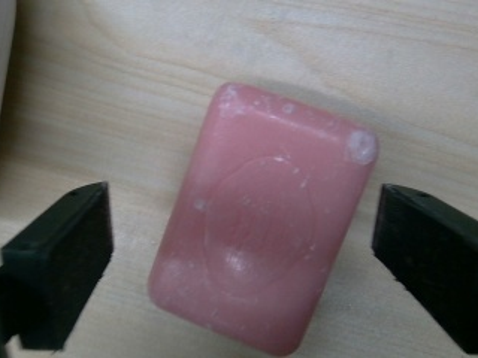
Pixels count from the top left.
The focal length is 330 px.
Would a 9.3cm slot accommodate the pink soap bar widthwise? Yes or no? Yes
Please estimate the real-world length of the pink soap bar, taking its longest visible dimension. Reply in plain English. Tip to tip, the pink soap bar measures about 7.5cm.
